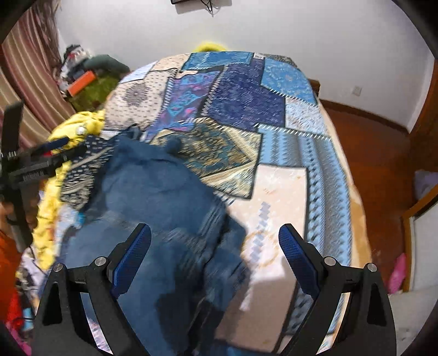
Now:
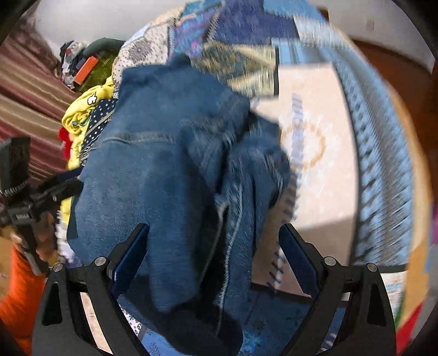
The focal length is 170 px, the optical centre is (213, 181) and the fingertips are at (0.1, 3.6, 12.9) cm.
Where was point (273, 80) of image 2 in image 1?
[250, 180]
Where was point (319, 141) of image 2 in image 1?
[273, 249]
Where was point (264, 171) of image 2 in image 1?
[229, 284]
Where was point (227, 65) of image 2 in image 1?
[213, 150]
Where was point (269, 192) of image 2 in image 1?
[231, 293]
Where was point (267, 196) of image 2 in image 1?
[230, 295]
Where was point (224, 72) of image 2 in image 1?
[210, 161]
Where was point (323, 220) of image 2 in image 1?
[266, 302]
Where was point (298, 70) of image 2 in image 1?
[275, 172]
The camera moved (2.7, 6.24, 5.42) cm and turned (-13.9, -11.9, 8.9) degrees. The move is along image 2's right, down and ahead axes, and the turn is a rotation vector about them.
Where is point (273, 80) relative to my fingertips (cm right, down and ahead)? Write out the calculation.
Match in image 1: (250, 180)
Lens distortion: too large to triangulate
Depth by eye ≈ 19.6 cm
Right of the camera ≈ 8.4 cm
Down from the camera ≈ -14.2 cm
Offset = (right, down, depth) - fingertips = (8.4, -14.2, 19.6) - (0.1, 3.6, 12.9) = (8.3, -17.8, 6.7) cm
Would closing now pinch that exact spot? no
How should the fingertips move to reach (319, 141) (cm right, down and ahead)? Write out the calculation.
Match in image 1: (273, 249)
Lens distortion: too large to triangulate
Depth by eye ≈ 14.0 cm
Right of the camera ≈ 10.4 cm
Down from the camera ≈ -3.9 cm
Offset = (right, down, depth) - fingertips = (10.4, -3.9, 14.0) - (0.1, 3.6, 12.9) = (10.3, -7.5, 1.1) cm
Would closing now pinch that exact spot? no
